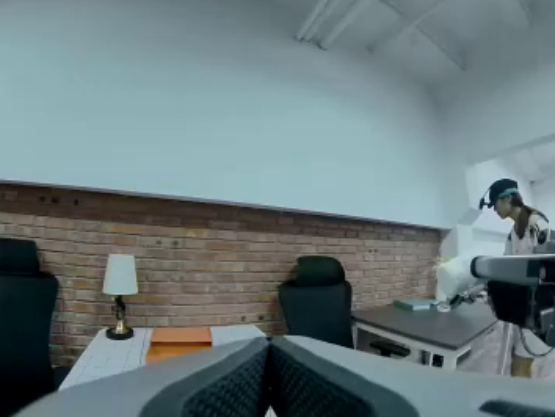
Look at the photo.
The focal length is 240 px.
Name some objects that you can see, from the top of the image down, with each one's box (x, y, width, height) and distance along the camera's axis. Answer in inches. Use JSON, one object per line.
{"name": "table lamp", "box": [103, 254, 35, 86], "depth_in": 36.8}
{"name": "black office chair", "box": [279, 256, 130, 101], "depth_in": 52.7}
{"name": "orange box", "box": [146, 328, 66, 36], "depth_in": 32.3}

